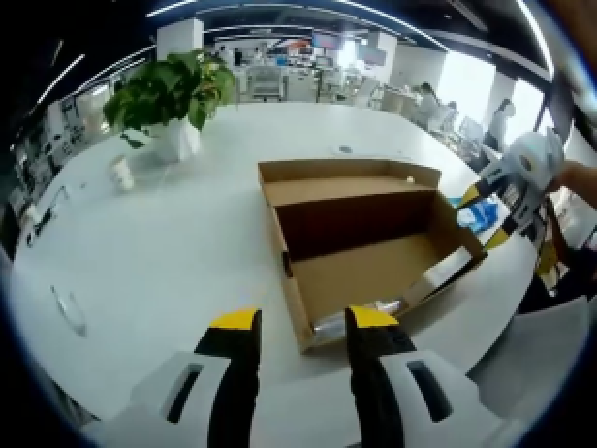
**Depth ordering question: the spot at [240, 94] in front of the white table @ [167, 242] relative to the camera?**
nope

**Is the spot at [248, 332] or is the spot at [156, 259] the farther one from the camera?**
the spot at [156, 259]

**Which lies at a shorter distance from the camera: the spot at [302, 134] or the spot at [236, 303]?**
the spot at [236, 303]

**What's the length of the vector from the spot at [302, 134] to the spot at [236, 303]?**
approximately 0.533 metres

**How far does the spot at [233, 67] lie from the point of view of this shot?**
approximately 3.687 metres

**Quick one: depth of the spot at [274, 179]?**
approximately 0.360 metres

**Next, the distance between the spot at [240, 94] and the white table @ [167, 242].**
approximately 3.058 metres

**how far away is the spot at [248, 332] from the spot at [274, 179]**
approximately 0.314 metres

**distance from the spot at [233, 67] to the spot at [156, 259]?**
approximately 5.567 metres

